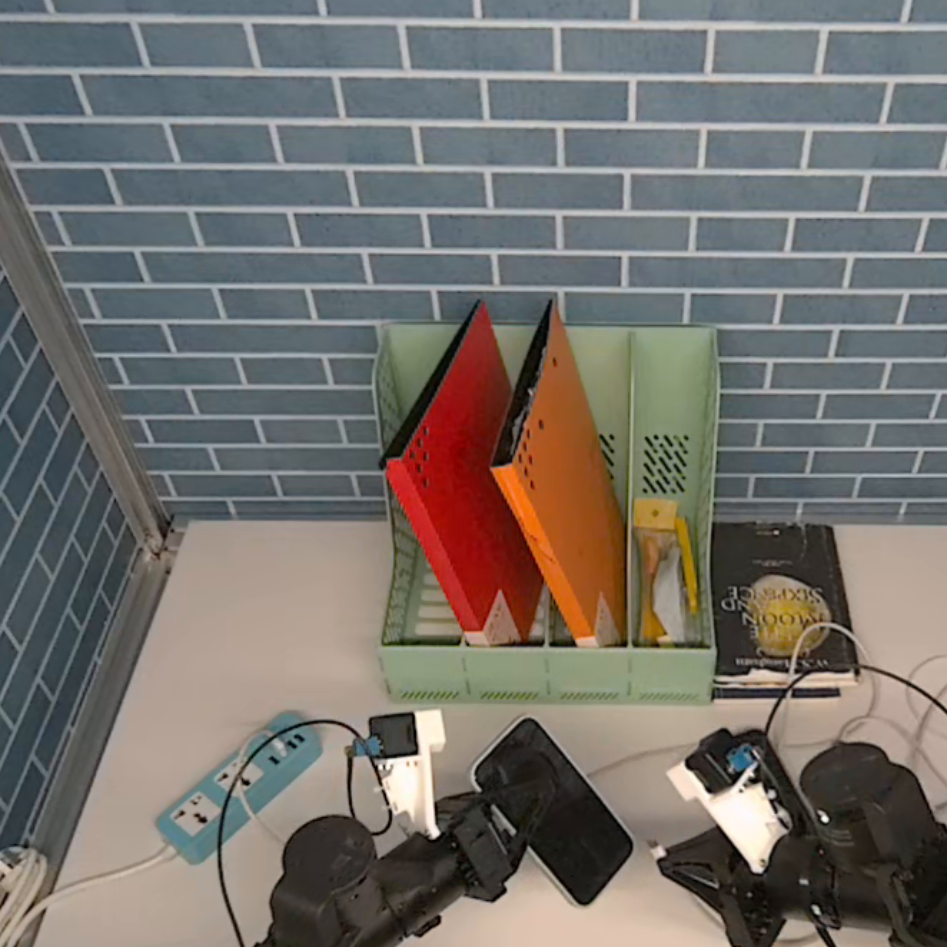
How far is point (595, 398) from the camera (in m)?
1.09
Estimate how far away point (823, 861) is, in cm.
68.6
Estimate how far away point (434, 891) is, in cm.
73.1
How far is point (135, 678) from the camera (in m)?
1.10
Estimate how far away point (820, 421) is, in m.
1.16
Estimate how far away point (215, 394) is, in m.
1.14
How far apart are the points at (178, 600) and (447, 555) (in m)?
0.42
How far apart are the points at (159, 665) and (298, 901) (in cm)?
57.5
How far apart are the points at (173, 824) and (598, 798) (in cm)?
40.9
